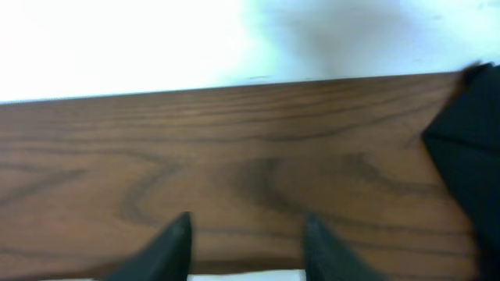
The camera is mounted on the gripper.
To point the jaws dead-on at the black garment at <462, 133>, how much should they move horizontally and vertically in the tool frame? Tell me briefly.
About 15.4 cm to the right and 0.1 cm up.
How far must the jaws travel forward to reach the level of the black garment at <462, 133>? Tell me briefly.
9.5 cm in the pointing direction.
